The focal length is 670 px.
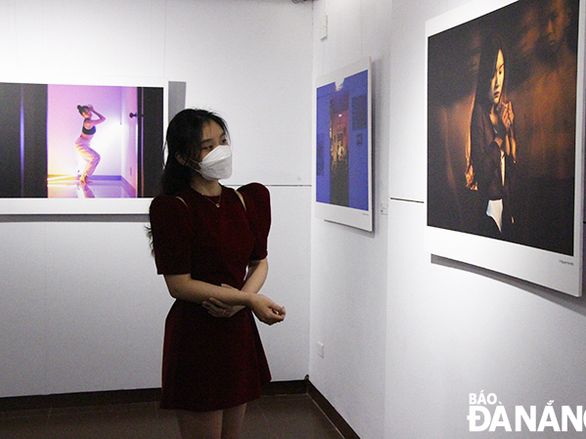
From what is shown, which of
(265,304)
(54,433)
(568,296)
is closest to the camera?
(568,296)

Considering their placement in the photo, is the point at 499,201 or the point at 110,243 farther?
the point at 110,243

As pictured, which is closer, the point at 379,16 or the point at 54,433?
the point at 379,16

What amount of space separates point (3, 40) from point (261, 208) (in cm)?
282

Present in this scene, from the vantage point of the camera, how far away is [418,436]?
2.83 meters

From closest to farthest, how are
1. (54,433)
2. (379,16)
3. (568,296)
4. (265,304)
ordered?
(568,296) < (265,304) < (379,16) < (54,433)

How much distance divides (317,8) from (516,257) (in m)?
3.21

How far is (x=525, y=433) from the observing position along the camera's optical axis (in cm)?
205

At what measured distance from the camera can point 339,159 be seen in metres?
4.09

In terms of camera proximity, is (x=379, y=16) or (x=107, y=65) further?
(x=107, y=65)

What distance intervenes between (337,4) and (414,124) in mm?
1718

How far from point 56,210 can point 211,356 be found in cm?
263

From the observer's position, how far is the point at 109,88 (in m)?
4.57

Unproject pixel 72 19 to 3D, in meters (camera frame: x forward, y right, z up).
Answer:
(4.56, -1.49, 1.36)

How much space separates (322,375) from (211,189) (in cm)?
257

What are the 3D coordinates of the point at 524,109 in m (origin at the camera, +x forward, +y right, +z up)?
(1.98, 0.68, 0.32)

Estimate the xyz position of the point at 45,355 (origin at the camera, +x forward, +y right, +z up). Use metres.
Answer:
(4.65, -1.71, -0.94)

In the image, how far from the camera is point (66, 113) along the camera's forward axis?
14.9 ft

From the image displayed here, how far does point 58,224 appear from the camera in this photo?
15.1 feet

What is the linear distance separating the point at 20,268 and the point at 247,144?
178cm

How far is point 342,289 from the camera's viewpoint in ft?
13.8

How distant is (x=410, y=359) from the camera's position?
292 cm

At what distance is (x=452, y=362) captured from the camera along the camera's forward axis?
8.35 feet
